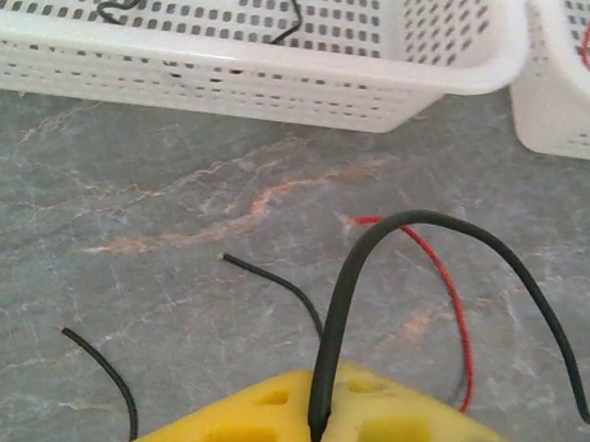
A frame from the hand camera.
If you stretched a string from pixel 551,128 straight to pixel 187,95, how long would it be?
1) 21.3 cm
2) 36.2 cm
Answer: 1) 21.3 cm
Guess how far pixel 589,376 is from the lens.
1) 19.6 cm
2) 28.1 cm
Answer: 2) 28.1 cm
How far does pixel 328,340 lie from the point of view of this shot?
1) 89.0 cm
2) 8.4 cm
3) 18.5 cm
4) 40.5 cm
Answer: 2) 8.4 cm
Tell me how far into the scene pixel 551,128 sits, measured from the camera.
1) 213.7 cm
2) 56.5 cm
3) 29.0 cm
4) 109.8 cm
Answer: 3) 29.0 cm
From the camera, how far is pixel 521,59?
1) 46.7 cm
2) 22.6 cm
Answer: 2) 22.6 cm
